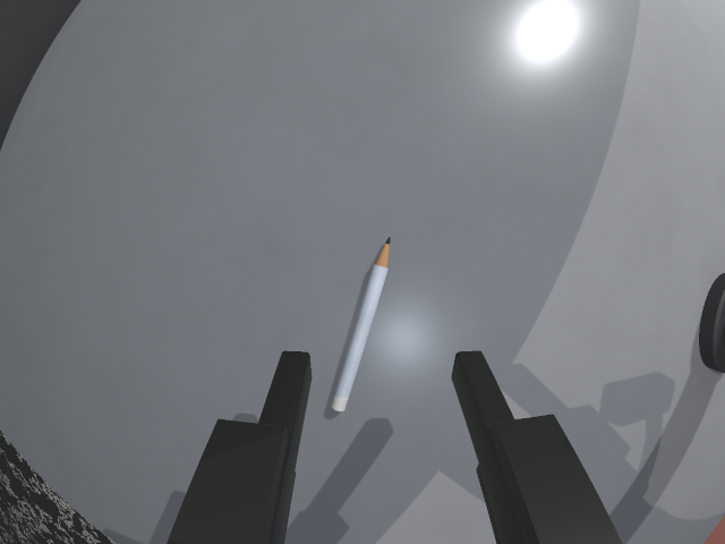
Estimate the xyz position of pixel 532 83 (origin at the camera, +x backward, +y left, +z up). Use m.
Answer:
(-0.178, -0.111, 0.122)

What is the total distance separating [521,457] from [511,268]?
125mm

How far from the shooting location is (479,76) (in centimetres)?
17.8

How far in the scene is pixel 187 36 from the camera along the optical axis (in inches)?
7.04

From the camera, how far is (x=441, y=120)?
0.592 feet

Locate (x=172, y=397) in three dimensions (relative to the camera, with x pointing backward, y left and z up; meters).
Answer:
(-0.193, 0.127, -0.084)

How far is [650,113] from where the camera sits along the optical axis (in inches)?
6.92

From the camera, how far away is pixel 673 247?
18.1cm

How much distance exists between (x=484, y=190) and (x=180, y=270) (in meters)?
0.187

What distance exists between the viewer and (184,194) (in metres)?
0.185

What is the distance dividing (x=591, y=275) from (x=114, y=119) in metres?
0.346

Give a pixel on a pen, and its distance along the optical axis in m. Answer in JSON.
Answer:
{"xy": [361, 330], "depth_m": 0.179}

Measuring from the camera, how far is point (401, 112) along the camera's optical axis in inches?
7.11

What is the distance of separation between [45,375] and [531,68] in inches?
17.72

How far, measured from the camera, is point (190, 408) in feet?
0.632
